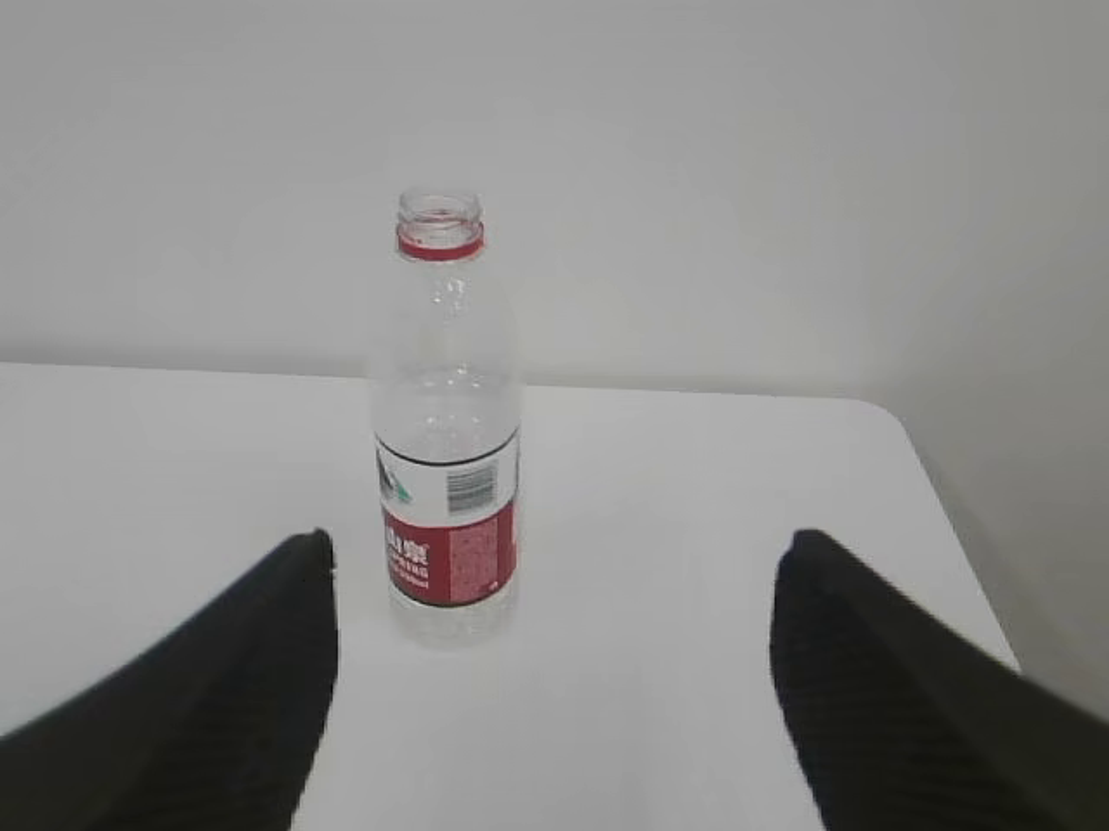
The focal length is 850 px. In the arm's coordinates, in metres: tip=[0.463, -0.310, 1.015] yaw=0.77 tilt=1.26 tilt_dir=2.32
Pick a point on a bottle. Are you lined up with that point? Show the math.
Bottle: pixel (447, 502)
Going straight down, the gripper lands: below the picture
Offset right in the picture ≈ -0.027 m
Offset up in the picture ≈ 0.154 m
Picture right, in the arm's axes = (cos(yaw), sin(yaw)) = (cos(0.77), sin(0.77)) = (0.718, 0.696)
Picture up, in the arm's axes = (-sin(yaw), cos(yaw)) = (-0.696, 0.718)
Move = offset right × picture right + offset up × picture up = -0.027 × (0.718, 0.696) + 0.154 × (-0.696, 0.718) = (-0.127, 0.092) m
Goal = tip + move = (0.463, -0.310) + (-0.127, 0.092) = (0.336, -0.218) m
Distance to move = √((-0.127)² + 0.092²) = 0.157 m
Lined up (within 0.02 m)? 0.157 ≥ 0.02, so no
